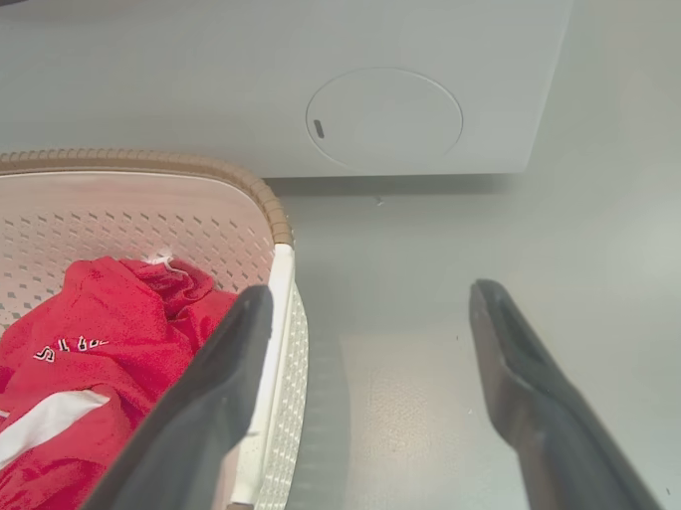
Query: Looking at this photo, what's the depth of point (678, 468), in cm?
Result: 25.9 cm, roughly.
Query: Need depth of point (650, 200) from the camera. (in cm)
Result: That's 32.9 cm.
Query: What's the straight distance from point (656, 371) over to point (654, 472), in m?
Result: Estimated: 0.058 m.
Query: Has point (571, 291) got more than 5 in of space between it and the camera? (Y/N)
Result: Y.
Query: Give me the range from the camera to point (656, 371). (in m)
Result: 0.283 m.
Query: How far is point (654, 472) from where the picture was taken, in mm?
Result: It's roughly 262 mm from the lens.
